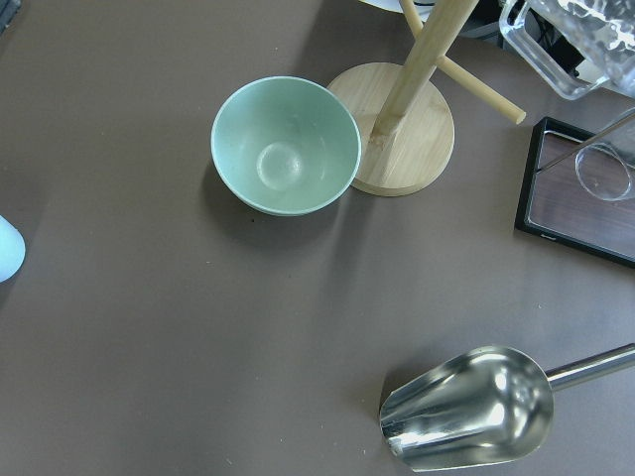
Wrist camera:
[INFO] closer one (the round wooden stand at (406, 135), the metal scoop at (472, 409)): metal scoop
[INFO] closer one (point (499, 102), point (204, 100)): point (499, 102)
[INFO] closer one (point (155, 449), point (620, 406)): point (155, 449)
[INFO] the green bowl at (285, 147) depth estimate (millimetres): 459
